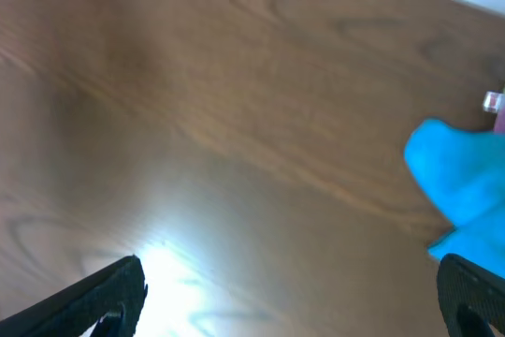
[INFO] depth to the blue cloth at 501,182: 0.378 m
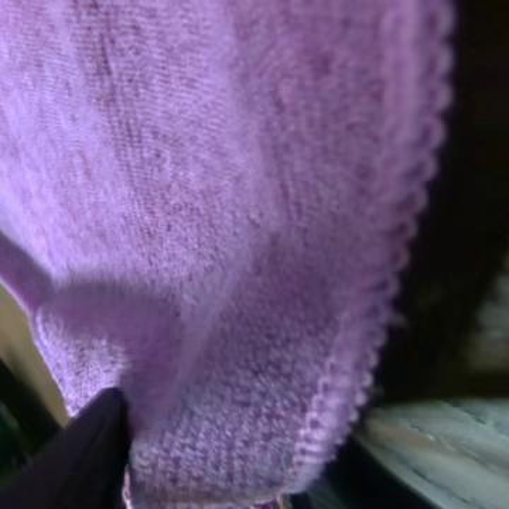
[INFO] depth to the soft orchid-purple microfibre cloth at 161,153: 0.083 m
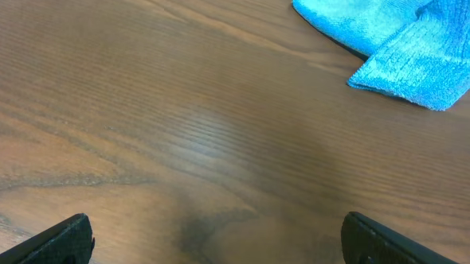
[INFO] depth to the blue cloth at 409,31: 0.285 m
